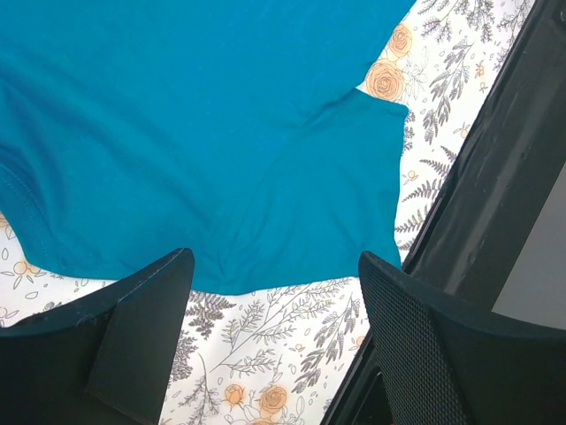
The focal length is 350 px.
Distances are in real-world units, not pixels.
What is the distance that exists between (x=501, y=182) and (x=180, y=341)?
364mm

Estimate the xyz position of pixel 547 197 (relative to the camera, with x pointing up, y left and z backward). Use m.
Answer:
(0.020, -0.311, -0.392)

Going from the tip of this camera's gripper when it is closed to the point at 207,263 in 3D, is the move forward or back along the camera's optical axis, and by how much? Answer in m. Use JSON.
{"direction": "forward", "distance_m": 0.144}

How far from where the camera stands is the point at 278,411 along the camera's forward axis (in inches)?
13.20

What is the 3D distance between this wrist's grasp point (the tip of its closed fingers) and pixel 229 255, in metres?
0.154

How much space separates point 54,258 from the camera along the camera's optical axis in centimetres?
25.9

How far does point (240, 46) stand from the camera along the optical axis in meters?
0.277

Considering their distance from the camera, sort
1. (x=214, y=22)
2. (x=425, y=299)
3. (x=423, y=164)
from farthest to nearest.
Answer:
(x=423, y=164)
(x=214, y=22)
(x=425, y=299)

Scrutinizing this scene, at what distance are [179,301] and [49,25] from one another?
9.10 inches

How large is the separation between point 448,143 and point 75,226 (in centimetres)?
34.6

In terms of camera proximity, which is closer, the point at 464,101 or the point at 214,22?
the point at 214,22

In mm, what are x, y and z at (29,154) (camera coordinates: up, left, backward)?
(44, 176, -245)

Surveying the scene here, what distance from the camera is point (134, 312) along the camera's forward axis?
91mm

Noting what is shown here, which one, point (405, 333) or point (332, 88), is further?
point (332, 88)

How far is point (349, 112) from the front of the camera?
0.311 m

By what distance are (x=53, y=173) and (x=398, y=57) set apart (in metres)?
0.306

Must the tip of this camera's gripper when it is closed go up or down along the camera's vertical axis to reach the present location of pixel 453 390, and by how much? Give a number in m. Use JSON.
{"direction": "down", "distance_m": 0.017}

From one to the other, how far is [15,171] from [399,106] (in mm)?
319

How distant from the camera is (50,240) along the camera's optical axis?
0.841 ft

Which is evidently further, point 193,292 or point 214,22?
point 193,292

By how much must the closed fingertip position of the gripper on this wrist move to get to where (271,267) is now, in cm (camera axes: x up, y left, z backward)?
(-2.9, 0.2, -16.1)

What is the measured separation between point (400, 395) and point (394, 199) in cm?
25.9

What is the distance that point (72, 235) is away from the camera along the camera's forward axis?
259 mm

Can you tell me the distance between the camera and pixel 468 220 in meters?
0.366

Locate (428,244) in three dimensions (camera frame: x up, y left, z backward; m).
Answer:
(-0.030, -0.157, -0.356)

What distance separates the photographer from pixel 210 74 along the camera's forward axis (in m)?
0.273

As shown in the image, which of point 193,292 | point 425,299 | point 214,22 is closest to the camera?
point 425,299
